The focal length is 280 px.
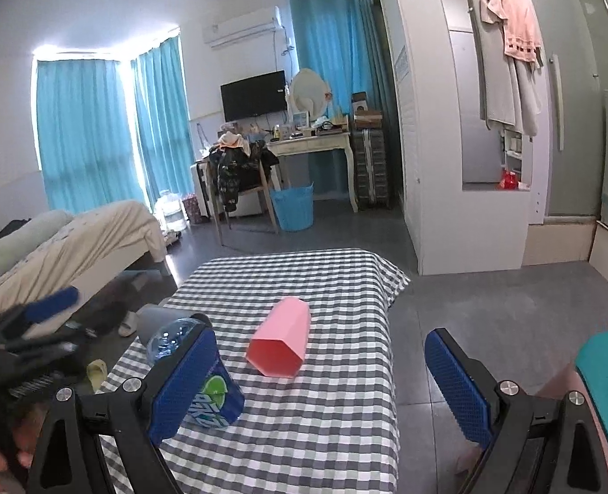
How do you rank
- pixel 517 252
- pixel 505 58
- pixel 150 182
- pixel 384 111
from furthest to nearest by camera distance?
pixel 150 182 > pixel 384 111 > pixel 517 252 > pixel 505 58

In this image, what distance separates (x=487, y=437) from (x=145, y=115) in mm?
4119

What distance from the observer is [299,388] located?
0.27 metres

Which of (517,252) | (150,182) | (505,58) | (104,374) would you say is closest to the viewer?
(505,58)

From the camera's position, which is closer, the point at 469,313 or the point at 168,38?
the point at 469,313

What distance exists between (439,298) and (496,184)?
23.96 inches

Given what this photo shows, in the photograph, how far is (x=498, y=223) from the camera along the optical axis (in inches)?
42.80

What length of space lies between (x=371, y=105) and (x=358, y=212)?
106.6 cm

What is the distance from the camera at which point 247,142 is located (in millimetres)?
1766

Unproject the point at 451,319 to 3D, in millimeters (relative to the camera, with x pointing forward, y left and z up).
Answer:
(981, -597, -295)

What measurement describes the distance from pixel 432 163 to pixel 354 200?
4.271 feet

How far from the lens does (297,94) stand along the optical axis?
2368 mm

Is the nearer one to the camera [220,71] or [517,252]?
[517,252]

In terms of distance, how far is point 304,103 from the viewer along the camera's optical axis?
240.1cm

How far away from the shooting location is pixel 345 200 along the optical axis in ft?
8.83

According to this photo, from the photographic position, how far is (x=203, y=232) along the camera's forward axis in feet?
8.38

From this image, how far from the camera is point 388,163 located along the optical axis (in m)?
2.22

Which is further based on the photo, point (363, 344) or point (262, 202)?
point (262, 202)

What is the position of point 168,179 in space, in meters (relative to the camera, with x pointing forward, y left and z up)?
(3.314, 1.828, 0.907)

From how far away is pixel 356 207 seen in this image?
2368mm

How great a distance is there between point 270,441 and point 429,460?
603mm

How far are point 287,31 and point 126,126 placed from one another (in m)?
2.37

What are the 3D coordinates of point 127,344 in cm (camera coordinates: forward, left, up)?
(112.2, 90.1, -48.4)
